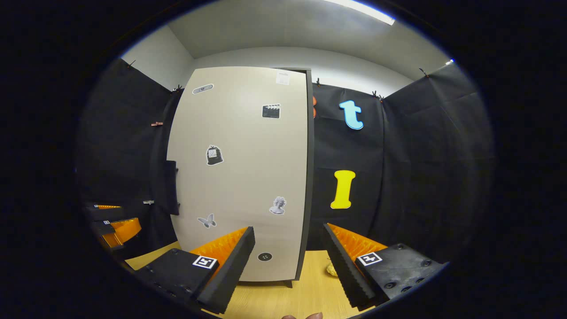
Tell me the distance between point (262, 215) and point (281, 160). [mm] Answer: Estimated: 117 mm.
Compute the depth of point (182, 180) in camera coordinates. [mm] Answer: Close to 209 mm.
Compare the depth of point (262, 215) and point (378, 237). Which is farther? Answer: That would be point (378, 237).
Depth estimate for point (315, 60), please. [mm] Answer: Close to 850 mm.
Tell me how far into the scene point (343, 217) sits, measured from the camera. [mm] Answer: Looks like 635 mm.
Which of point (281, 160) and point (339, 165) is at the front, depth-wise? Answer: The closer one is point (281, 160).
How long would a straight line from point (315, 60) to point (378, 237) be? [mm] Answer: Roughly 1453 mm in a straight line.
